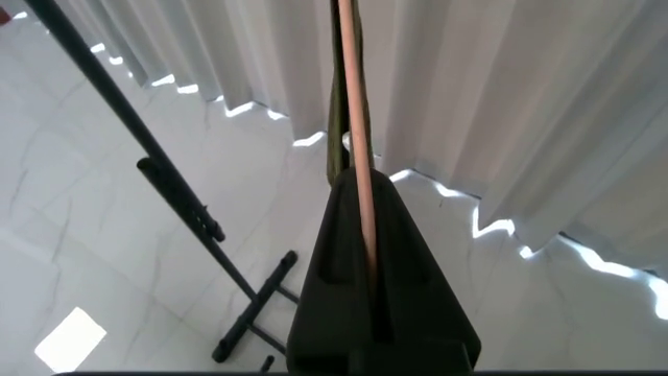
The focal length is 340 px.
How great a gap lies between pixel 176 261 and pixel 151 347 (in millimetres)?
286

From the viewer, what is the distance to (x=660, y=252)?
97.0 centimetres

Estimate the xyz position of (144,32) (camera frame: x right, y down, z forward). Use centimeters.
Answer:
(-84.3, -70.7, 151.8)

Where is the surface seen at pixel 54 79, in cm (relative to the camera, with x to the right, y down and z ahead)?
(-149.2, -58.8, 180.7)

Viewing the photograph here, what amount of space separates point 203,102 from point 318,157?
2.249ft

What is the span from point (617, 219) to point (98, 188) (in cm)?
186.4

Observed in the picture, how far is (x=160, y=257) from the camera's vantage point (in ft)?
4.013

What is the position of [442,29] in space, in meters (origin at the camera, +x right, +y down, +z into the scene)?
(0.281, -0.398, 0.839)

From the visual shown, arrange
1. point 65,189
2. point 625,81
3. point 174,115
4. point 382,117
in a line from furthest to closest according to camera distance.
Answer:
point 174,115 > point 65,189 > point 382,117 > point 625,81

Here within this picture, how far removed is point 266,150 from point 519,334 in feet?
3.777

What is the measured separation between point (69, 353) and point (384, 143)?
1224 millimetres

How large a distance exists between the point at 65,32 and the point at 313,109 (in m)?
1.072

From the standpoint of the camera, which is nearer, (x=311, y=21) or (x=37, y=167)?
(x=311, y=21)

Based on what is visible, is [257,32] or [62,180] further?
[62,180]

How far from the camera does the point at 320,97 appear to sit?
1.338 m

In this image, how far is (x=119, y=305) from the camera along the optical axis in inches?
44.45

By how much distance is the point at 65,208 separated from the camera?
135.1cm

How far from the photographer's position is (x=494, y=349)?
3.305 ft

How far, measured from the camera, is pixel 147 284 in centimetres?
116.9

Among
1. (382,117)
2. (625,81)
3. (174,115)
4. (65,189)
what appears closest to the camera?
(625,81)

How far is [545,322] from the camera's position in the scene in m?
1.039

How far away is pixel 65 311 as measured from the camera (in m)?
1.118

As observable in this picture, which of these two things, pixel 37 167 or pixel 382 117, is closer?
pixel 382 117
